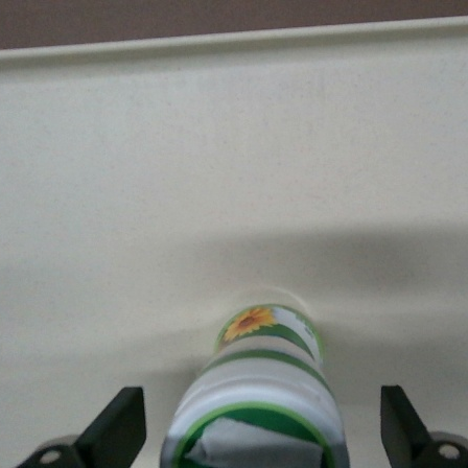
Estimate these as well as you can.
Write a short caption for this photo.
A gripper reaches towards a labelled container resting on a pale surface.

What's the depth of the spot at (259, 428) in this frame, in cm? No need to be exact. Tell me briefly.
Depth: 11 centimetres.

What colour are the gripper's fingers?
Black

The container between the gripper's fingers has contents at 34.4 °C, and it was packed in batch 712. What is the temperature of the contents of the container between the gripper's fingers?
The contents are at 34.4 °C.

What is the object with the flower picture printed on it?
It looks like a rounded plastic container, such as a bottle or tub, with a printed label.

